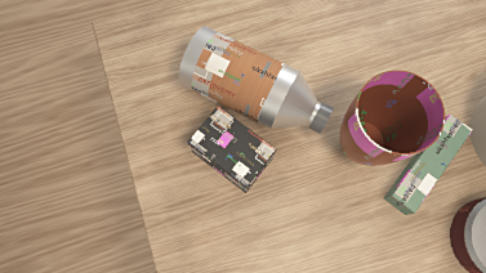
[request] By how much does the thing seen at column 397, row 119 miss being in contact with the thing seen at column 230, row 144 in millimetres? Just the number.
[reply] 64
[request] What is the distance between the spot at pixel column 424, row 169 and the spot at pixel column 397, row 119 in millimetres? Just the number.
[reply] 58
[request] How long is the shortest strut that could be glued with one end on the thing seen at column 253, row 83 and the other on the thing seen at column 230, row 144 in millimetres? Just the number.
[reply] 7
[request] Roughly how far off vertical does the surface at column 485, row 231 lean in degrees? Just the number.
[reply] 90
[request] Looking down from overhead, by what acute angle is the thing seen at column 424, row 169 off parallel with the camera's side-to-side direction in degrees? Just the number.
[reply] 52
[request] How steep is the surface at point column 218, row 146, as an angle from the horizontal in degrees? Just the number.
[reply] 0
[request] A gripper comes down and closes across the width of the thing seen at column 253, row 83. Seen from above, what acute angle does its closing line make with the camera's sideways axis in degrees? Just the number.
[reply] 65
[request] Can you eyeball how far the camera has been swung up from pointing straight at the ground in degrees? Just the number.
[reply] 16
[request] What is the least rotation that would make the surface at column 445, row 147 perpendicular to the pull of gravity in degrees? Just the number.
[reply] 0
